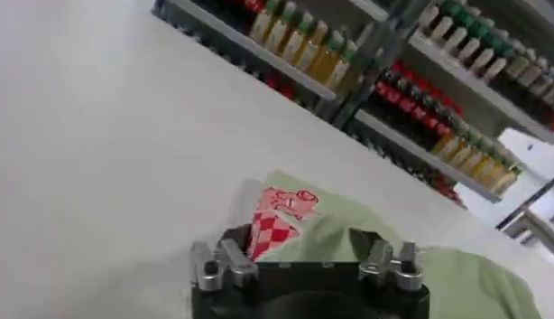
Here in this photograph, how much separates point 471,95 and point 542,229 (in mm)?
730

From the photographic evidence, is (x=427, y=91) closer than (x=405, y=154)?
Yes

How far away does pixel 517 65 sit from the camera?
1218mm

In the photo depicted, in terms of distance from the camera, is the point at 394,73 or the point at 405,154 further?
the point at 405,154

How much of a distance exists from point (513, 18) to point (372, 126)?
33.65 inches

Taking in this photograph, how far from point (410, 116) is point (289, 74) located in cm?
57.8

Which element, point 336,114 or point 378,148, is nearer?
point 336,114

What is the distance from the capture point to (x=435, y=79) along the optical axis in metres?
1.52

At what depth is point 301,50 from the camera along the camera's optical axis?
4.006ft

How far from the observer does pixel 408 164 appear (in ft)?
5.22

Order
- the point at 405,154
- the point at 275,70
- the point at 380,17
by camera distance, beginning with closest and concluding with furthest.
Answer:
1. the point at 380,17
2. the point at 275,70
3. the point at 405,154

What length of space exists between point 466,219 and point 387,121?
30.60 inches

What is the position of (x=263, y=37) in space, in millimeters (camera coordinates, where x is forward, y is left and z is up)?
(1190, 55, 484)

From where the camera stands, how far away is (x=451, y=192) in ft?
5.02

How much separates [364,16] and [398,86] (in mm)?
388

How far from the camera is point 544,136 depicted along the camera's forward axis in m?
1.31

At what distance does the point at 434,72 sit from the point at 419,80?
29.5 centimetres

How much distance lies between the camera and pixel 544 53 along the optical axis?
1459 mm

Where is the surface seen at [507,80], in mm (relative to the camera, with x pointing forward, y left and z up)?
(1273, -1005, 342)

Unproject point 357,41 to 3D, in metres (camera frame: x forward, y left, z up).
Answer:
(1.208, -0.329, 0.481)

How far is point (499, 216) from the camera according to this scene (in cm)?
215.3

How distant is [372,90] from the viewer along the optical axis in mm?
1172

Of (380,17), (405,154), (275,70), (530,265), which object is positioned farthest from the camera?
(405,154)
